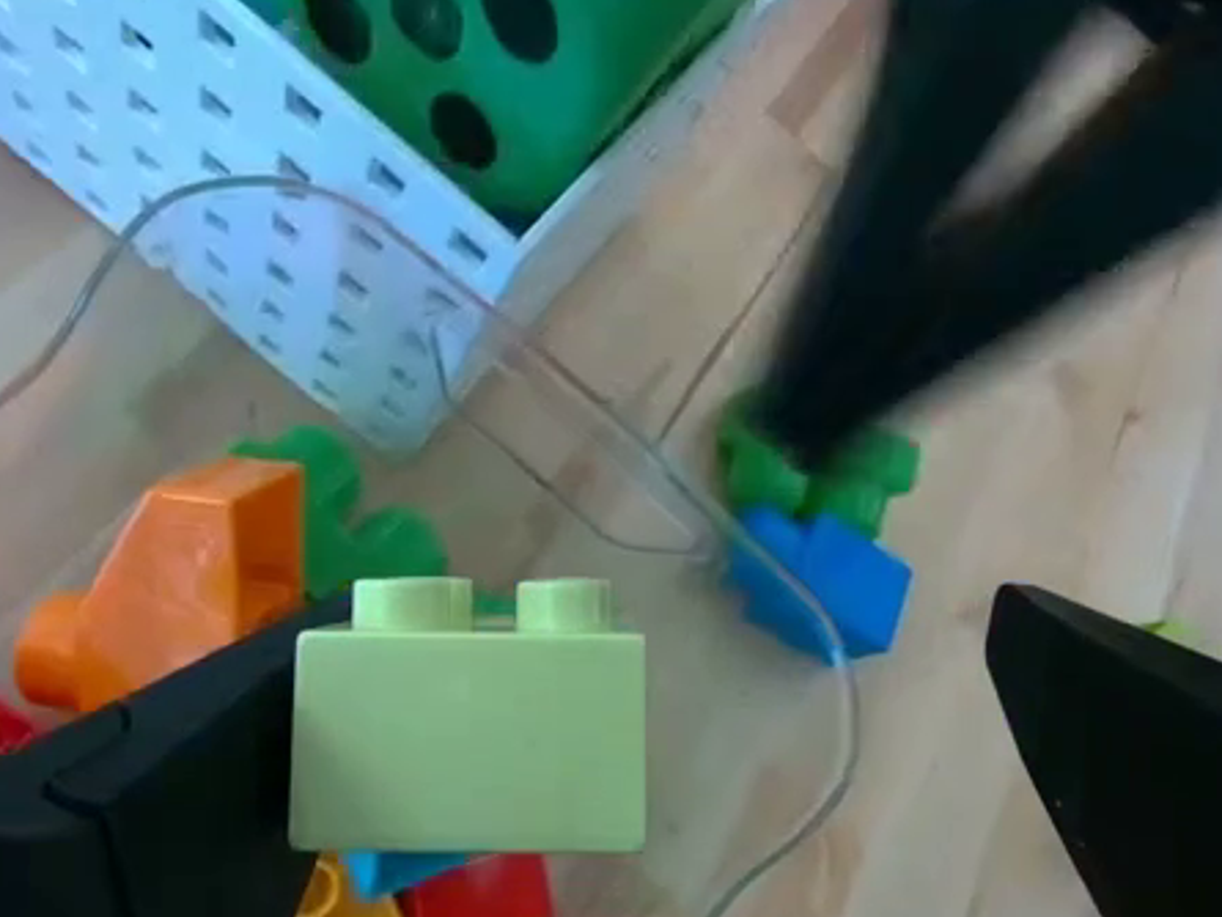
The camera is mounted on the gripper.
In the picture, if the light green brick at (470, 731) slid a little to the left, would the sideways gap between the light green brick at (470, 731) and the blue brick at (855, 577) widen?
Answer: Yes.
A helper must lay a rope straight from the camera to one object. Which requires the longest rope, the light green brick at (470, 731) or the blue brick at (855, 577)?
Answer: The blue brick.
With a depth crop keeping only points farther than some threshold, which of the light green brick at (470, 731) or the blue brick at (855, 577) could be kept while the other is removed?
Answer: The blue brick.
If a tool sweeps the blue brick at (855, 577) leftward in the camera image, does the blue brick at (855, 577) get closer to the light green brick at (470, 731)?
Answer: Yes.
